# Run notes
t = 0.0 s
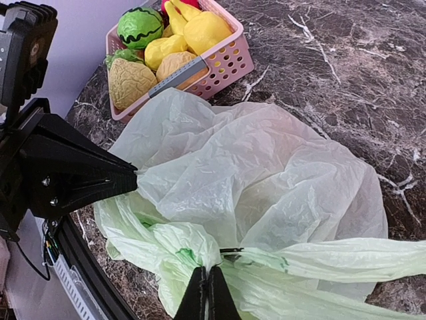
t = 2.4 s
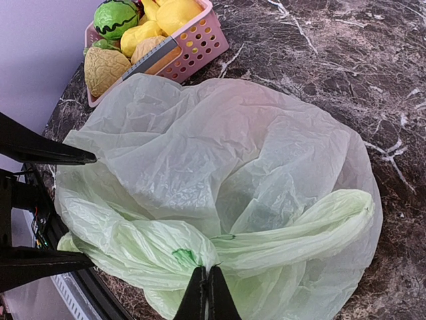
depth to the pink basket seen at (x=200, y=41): 27.0 cm
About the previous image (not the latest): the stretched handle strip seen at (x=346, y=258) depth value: 13.7 cm
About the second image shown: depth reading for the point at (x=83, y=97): 46.2 cm
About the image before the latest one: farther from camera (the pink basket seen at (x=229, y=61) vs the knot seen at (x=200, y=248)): the pink basket
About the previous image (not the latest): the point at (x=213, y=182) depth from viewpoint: 15.0 cm
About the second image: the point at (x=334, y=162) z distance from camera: 12.3 cm
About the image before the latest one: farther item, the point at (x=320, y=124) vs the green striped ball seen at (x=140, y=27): the green striped ball seen at (x=140, y=27)
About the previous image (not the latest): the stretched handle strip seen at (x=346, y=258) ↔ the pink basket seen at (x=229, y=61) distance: 25.9 cm
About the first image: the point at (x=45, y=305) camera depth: 36.4 cm
